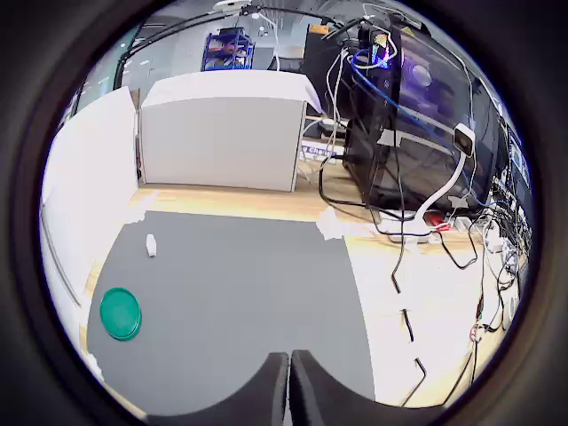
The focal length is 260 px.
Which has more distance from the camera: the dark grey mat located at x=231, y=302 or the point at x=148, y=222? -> point at x=148, y=222
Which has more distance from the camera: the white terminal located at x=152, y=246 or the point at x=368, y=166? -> point at x=368, y=166
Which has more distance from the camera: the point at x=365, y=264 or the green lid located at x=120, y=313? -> point at x=365, y=264
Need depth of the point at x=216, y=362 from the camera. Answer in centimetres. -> 21.0
